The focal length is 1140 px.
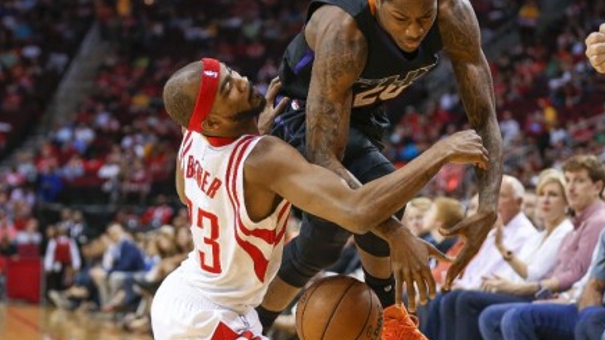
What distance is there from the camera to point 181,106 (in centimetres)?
437

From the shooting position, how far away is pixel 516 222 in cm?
826

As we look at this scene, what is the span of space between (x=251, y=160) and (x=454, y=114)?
19.2 metres

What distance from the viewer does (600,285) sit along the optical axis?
664 centimetres

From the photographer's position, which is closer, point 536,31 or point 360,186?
point 360,186

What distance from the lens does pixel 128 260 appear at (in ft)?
54.6

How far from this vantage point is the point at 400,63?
4726 millimetres

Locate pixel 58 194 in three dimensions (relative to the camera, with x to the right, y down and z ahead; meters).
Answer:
(-4.82, 0.49, 22.61)

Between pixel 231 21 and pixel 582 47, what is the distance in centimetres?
1212

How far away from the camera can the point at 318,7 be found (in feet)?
16.0

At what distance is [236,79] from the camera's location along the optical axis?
4.37 meters

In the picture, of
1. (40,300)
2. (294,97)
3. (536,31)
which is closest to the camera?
(294,97)

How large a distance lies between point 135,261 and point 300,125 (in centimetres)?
1185

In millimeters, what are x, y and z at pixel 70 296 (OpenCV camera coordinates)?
(-3974, 2159, 19502)

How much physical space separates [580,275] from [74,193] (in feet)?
53.9

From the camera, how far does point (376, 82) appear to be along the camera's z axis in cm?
485

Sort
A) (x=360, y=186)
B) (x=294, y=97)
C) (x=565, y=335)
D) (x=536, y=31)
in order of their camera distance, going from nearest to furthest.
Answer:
(x=360, y=186), (x=294, y=97), (x=565, y=335), (x=536, y=31)

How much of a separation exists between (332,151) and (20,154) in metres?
23.0

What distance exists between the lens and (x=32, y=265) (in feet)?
68.0

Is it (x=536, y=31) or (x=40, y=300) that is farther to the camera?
(x=536, y=31)

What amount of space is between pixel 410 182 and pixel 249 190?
633 mm

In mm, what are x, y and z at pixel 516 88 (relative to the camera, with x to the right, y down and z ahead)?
(4321, -1650, 23011)

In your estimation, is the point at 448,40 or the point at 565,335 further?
the point at 565,335
